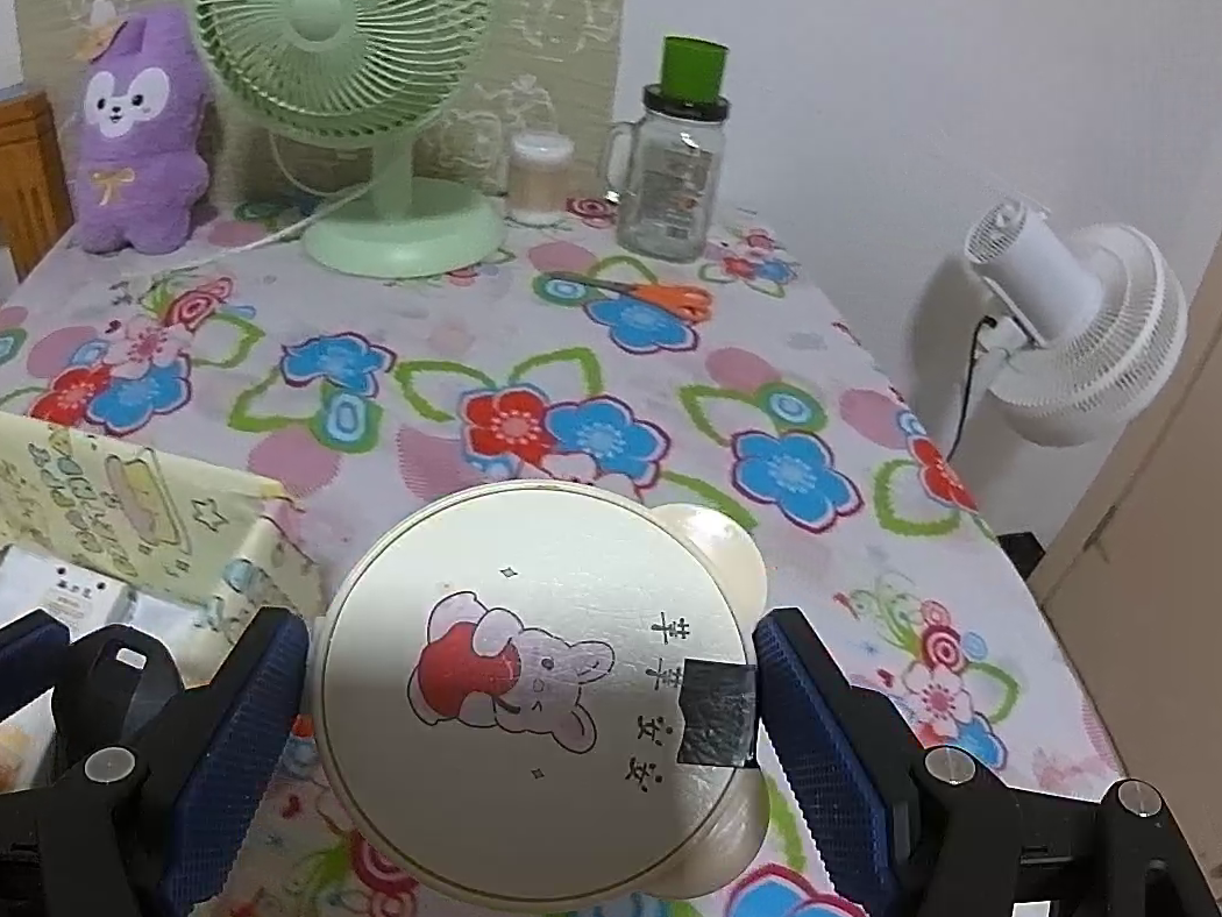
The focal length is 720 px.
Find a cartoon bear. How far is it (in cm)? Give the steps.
Position in the image: (535, 683)
Opposite edges: (422, 651), (581, 688)
Span in pixels = √((581 - 422)² + (688 - 651)²) = 163 px
True span ≈ 2.6 cm
Depth = focal length · true span / span in pixels = 720 · 2.6 / 163 = 11.5 cm
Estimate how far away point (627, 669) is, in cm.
10.9
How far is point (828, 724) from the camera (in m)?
0.082
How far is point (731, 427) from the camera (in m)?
0.423
